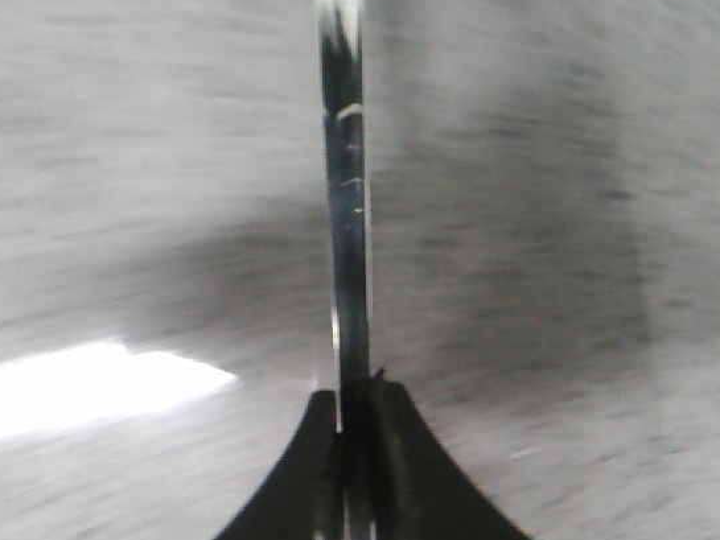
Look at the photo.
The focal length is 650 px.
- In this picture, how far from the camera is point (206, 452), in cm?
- Close to 15.4cm.
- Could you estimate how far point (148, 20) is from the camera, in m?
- I'd say 0.134m.
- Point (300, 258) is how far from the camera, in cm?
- Point (300, 258) sits about 14.6cm away.
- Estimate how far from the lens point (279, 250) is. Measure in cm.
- Around 14.6cm.
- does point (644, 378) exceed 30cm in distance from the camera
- nope
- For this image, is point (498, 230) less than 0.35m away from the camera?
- yep
